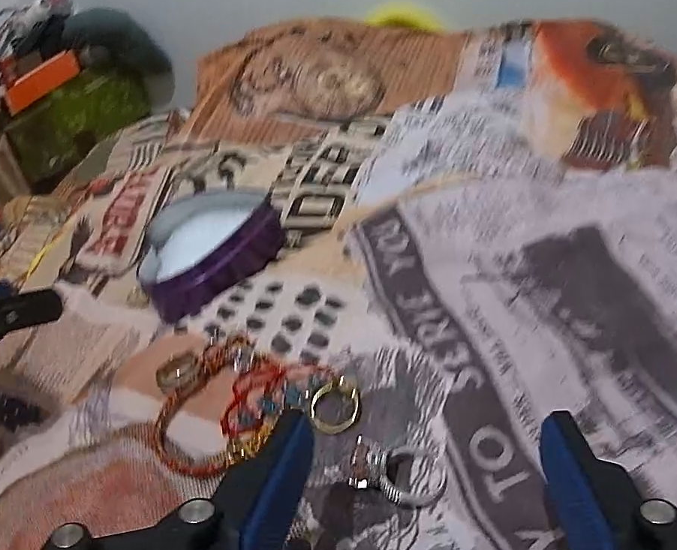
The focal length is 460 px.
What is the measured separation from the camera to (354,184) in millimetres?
338

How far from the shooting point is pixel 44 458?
0.16 metres

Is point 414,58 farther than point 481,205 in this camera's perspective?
Yes

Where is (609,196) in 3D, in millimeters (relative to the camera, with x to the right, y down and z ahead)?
(175, -55, 264)

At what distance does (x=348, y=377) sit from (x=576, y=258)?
144 mm

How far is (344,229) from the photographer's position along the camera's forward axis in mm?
267

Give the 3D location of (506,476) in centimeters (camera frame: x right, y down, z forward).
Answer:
(5.3, 6.6, 13.4)

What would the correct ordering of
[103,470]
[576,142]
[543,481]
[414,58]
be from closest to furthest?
[543,481], [103,470], [576,142], [414,58]

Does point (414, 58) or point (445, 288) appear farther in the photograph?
point (414, 58)

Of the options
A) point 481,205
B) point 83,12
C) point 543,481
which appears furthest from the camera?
point 83,12

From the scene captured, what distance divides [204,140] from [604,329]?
0.54 metres

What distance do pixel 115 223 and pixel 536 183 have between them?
341mm

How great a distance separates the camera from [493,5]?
1170mm

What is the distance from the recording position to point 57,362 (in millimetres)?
268

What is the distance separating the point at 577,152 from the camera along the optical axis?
0.37 m

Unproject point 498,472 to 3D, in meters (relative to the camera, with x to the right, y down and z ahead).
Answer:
(0.051, 0.064, 0.135)

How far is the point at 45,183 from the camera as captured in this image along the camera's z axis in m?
1.57

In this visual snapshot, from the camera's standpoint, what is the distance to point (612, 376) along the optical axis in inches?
6.47

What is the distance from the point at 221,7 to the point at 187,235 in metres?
1.46

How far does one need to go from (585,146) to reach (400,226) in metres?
0.26

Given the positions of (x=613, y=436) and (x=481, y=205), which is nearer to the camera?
(x=613, y=436)

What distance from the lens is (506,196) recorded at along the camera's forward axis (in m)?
0.26

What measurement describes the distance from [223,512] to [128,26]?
5.813 ft
